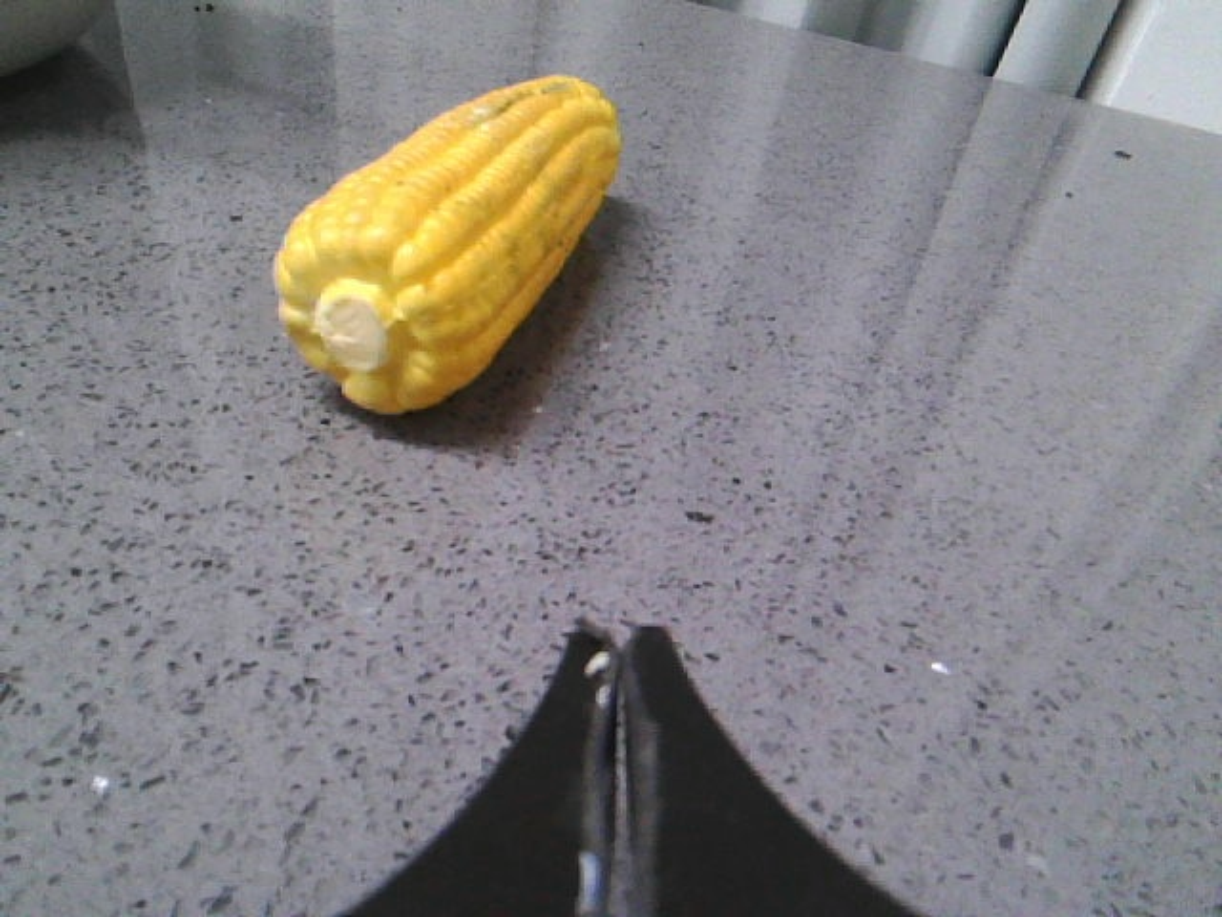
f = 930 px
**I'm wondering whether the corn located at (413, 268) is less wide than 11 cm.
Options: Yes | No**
Yes

